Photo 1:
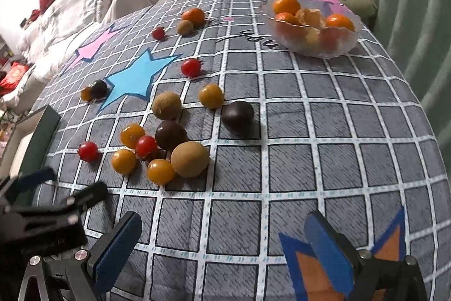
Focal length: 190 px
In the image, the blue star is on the left.
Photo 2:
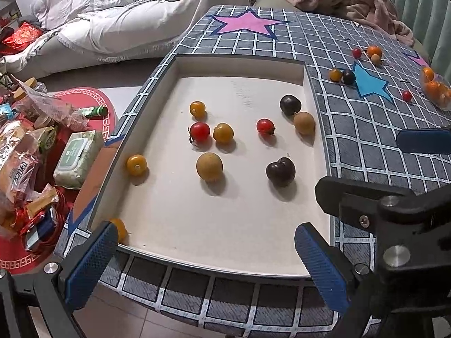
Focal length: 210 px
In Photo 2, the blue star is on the right.
